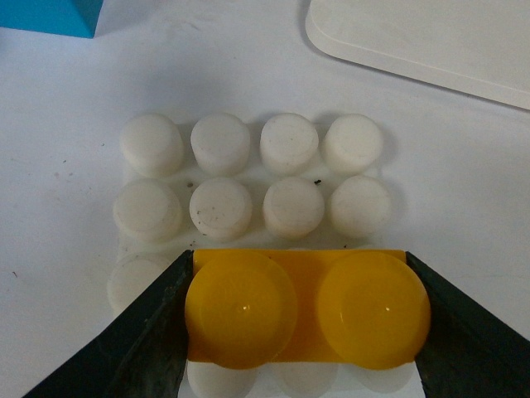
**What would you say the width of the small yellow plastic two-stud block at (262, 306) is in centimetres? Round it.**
3 centimeters

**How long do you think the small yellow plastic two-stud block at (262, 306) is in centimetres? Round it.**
6 centimeters

